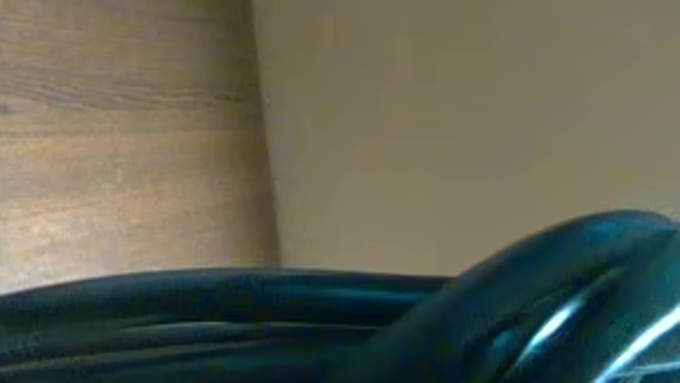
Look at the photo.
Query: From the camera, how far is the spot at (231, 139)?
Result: Its depth is about 823 mm.
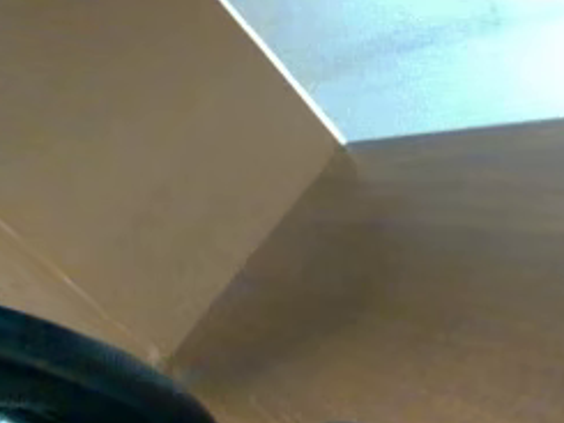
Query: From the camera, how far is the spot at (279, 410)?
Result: Its depth is about 732 mm.
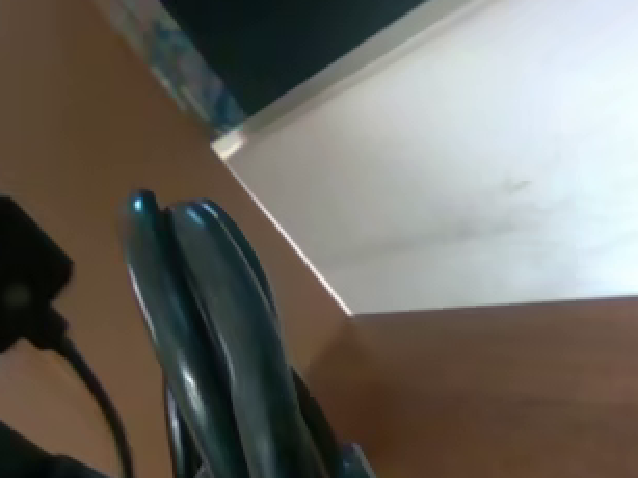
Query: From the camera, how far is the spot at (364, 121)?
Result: Its depth is about 841 mm.
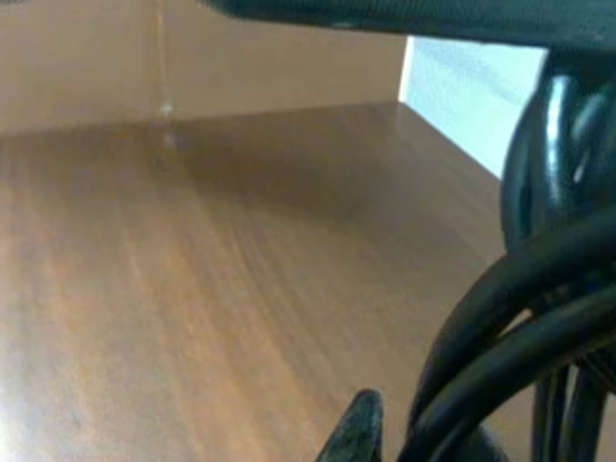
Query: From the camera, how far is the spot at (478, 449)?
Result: Its depth is about 73 mm.
